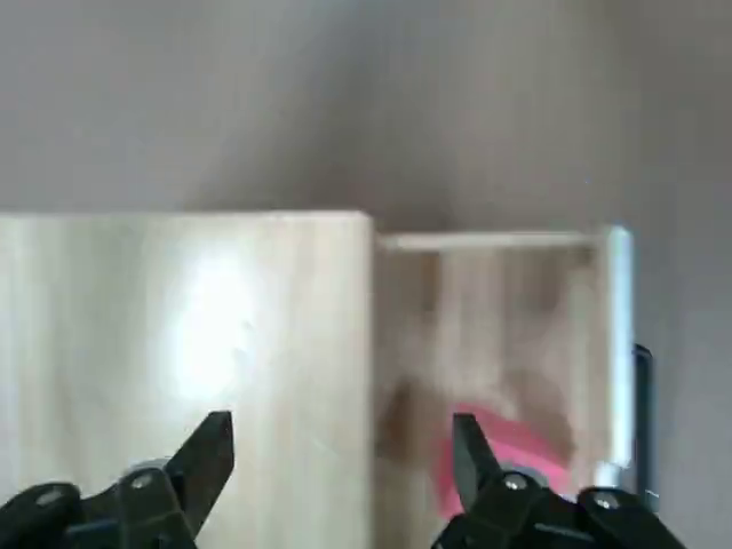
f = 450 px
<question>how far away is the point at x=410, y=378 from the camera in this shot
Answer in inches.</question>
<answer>Maybe 16.4 in.</answer>
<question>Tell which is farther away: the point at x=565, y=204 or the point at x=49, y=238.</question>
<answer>The point at x=565, y=204, I'd say.</answer>
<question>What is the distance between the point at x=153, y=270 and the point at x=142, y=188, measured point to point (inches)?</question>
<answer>Straight line: 10.2 in.</answer>
